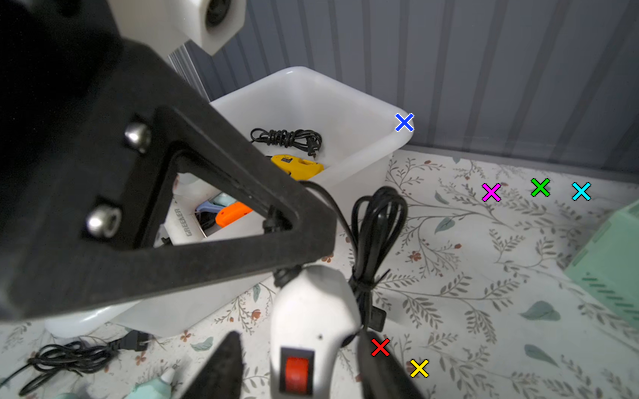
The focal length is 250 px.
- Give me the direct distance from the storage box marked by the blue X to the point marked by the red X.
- 0.262 m
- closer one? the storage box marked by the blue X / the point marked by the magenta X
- the storage box marked by the blue X
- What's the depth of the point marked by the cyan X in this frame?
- 0.342 m
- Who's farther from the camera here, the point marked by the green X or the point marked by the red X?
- the point marked by the green X
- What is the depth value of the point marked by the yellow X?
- 0.239 m
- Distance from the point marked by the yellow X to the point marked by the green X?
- 0.284 m
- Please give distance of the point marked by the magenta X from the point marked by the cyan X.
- 0.097 m
